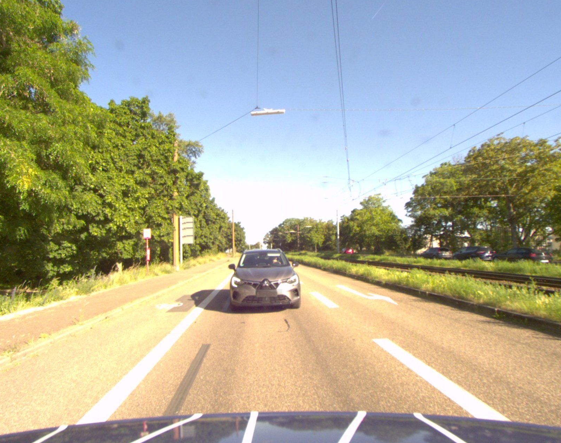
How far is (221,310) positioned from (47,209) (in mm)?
4912

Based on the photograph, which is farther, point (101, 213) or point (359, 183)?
point (359, 183)

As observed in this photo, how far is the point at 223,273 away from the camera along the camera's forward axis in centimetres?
2365

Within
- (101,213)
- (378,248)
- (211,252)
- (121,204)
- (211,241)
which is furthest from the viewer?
(378,248)

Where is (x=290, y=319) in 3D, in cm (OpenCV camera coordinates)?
(20, 237, 748)

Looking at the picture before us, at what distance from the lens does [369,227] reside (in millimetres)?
69806

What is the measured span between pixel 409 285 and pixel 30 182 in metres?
10.8

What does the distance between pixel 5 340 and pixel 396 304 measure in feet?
31.0

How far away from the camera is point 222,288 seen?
1394 cm

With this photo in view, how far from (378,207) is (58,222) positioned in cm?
6928

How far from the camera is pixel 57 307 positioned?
926 centimetres

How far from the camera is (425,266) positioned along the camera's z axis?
24736mm

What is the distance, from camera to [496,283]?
45.6ft

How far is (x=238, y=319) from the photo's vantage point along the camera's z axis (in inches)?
298

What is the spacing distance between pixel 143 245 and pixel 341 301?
20431mm

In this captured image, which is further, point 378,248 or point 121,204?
point 378,248

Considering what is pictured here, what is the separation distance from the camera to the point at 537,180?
3378 centimetres

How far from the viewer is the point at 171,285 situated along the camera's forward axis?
1491 centimetres

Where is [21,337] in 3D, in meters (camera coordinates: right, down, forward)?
(-5.26, 2.34, 5.82)

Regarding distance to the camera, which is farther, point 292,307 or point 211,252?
point 211,252

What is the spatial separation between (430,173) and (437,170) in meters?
2.93

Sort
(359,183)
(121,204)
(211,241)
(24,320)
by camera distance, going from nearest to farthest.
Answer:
(24,320) → (121,204) → (359,183) → (211,241)

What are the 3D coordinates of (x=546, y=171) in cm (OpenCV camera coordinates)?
(2716, -489, 3594)
